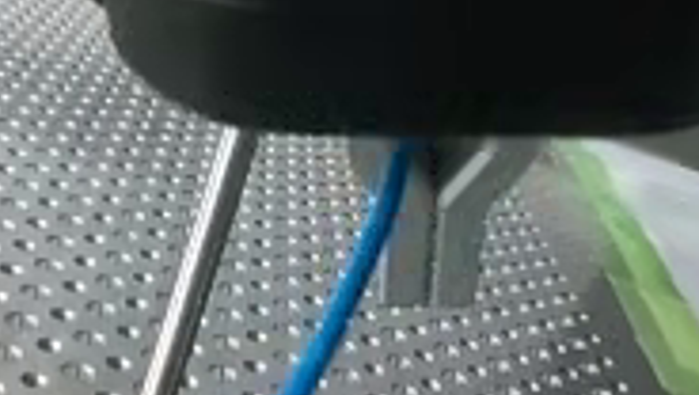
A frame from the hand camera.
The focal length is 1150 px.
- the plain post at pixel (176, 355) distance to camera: 24.6 cm
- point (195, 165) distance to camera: 50.6 cm
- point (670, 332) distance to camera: 50.5 cm
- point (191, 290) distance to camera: 24.1 cm
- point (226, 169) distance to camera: 23.3 cm
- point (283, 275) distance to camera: 42.5 cm
